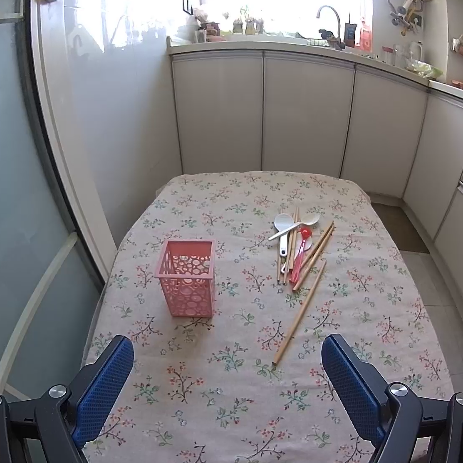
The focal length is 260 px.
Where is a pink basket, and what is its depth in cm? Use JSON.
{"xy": [193, 276], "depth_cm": 32.7}
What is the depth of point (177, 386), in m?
0.319
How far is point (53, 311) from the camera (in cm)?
31.2
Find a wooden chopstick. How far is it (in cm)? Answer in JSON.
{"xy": [302, 311], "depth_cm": 39.9}
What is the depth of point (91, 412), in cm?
6.7
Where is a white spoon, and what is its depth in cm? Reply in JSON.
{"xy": [309, 221], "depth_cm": 58.3}
